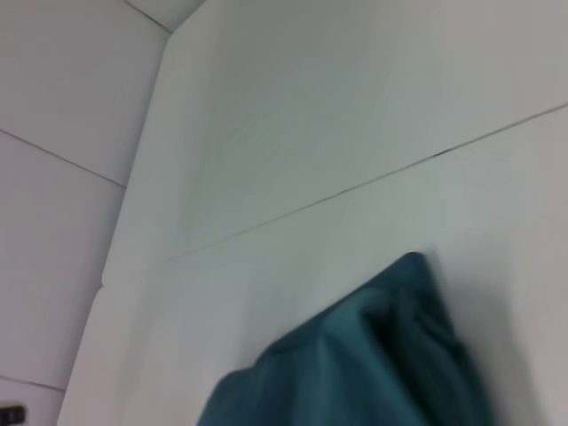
[request] the surface at (x=496, y=359) vs the surface at (x=181, y=261), which is further away
[reply] The surface at (x=181, y=261).
[request] The surface at (x=216, y=216) nearer to the lens than the surface at (x=10, y=43)? Reply YES or NO.
[reply] YES.
[request] How far away from the viewer does the surface at (x=424, y=306) sit in cm?
[reply] Approximately 39.1 cm.
[request] Calculate the distance from the surface at (x=424, y=306) to the surface at (x=435, y=358). Report lengths in cm.
[reply] Approximately 4.4 cm.
[request] Depth-wise, which is further back, the surface at (x=435, y=358) or the surface at (x=444, y=246)?
[reply] The surface at (x=444, y=246).
[request] how far the surface at (x=181, y=261) from the surface at (x=444, y=246)
Report lengths in cm.
[reply] Approximately 42.3 cm.
